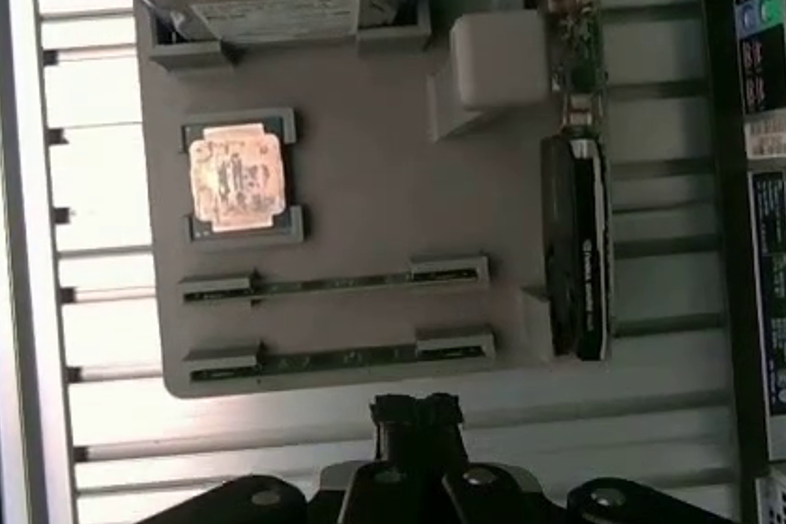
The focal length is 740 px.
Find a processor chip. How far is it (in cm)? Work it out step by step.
Position in the image: (236, 171)
Endpoints: (233, 126), (242, 230)
Apparent span = √((242 - 233)² + (230 - 126)²) = 104 px
Real span ≈ 4.9 cm
Depth = focal length · real span / apparent span = 740 · 4.9 / 104 = 34.9 cm
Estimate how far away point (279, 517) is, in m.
0.096
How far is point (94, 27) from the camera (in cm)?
36.9
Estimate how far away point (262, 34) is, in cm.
31.9
